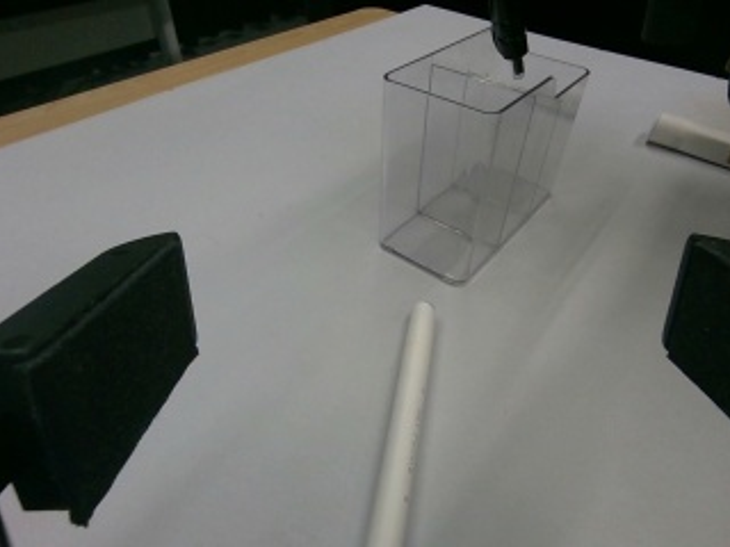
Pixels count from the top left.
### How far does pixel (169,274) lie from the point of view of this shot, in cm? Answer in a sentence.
The depth is 8.3 centimeters.

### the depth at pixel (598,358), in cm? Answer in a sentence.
It's 23.7 centimeters away.

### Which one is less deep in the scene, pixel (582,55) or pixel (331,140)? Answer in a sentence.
Pixel (331,140) is nearer.

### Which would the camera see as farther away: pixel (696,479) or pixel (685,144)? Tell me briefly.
Probably pixel (685,144).

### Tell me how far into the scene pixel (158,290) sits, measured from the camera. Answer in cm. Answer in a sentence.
Pixel (158,290) sits about 8.0 centimeters away.

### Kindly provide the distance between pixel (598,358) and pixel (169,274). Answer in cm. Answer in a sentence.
The distance is about 21.7 centimeters.

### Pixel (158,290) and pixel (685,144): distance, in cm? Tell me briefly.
Approximately 43.2 centimeters.

